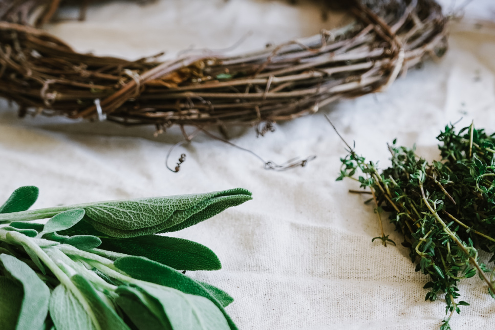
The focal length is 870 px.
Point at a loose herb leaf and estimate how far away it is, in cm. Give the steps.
Position in the image: (159, 212)
Edges: (84, 223), (250, 199)
Size in pixels = √((250 - 84)² + (223 - 199)²) = 168 px
True size ≈ 8.9 cm
Distance = focal length · true size / size in pixels = 870 · 8.9 / 168 = 46.1 cm
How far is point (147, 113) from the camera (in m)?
0.589
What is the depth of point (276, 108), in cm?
60.0
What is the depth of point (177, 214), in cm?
45.8
